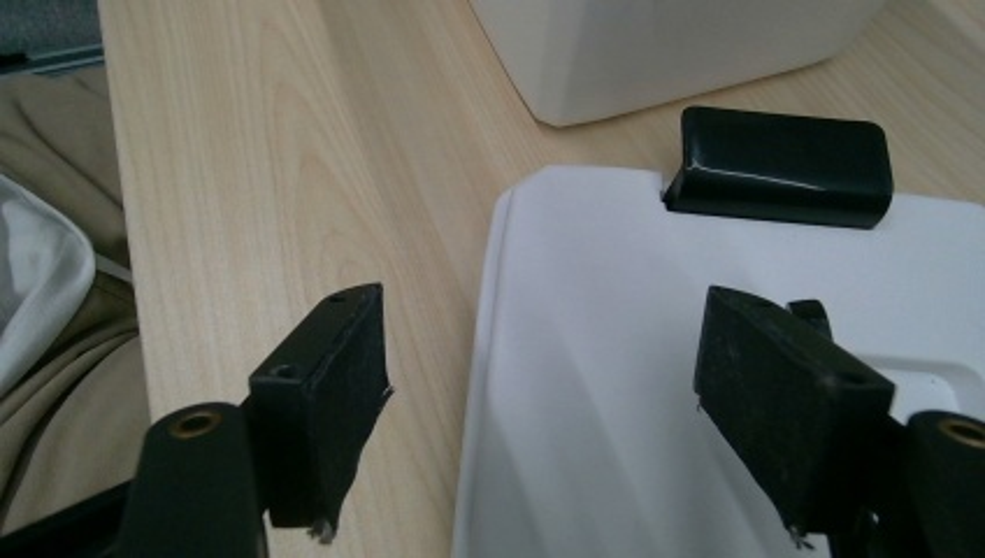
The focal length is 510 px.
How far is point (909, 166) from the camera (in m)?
0.215
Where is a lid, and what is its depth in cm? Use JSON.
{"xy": [628, 349], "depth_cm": 14.7}
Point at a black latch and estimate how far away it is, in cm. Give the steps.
Location: (781, 163)
Opposite edges: (683, 159), (891, 178)
Apparent span = √((891 − 683)² + (178 − 159)²) = 209 px
True span ≈ 6.5 cm
Depth = focal length × true span ÷ apparent span = 510 × 6.5 ÷ 209 = 15.9 cm
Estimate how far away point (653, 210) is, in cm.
16.8
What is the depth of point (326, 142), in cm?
21.1
